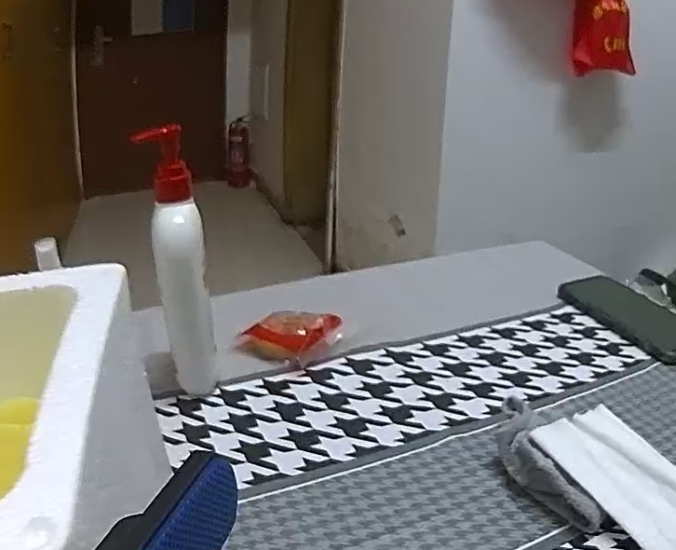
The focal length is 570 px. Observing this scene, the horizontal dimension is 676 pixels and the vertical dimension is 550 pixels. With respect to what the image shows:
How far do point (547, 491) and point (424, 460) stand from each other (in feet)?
0.278

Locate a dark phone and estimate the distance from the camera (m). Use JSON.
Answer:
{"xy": [636, 318], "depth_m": 0.503}

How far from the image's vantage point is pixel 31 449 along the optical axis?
0.466 ft

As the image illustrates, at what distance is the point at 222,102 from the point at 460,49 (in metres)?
2.687

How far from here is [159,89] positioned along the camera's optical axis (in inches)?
140.18

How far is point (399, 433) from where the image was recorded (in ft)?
1.283

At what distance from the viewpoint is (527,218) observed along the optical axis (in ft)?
5.344

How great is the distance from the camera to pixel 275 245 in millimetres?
2814

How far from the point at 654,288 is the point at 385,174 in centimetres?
96.6

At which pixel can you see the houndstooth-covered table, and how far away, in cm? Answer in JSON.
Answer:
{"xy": [373, 524], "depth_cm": 31.4}

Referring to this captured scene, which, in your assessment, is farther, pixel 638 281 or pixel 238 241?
pixel 238 241

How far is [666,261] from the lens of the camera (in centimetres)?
193.1

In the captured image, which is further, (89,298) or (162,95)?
(162,95)

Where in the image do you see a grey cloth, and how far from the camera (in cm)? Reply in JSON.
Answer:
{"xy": [542, 466], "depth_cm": 30.6}

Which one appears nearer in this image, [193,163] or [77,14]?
[77,14]

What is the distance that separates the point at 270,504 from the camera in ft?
1.088

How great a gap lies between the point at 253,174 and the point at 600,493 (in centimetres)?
364.4

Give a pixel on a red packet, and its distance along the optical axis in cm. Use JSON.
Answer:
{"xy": [292, 334], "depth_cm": 47.6}

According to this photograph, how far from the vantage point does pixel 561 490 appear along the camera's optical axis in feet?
0.965

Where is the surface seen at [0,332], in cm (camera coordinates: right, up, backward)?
(-16.6, -2.5, -24.2)

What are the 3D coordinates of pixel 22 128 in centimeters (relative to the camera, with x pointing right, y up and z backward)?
(-127.7, 56.2, -197.5)

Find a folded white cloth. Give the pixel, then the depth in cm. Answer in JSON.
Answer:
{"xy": [629, 485], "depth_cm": 29.8}

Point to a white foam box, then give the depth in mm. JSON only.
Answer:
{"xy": [87, 381], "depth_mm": 172}
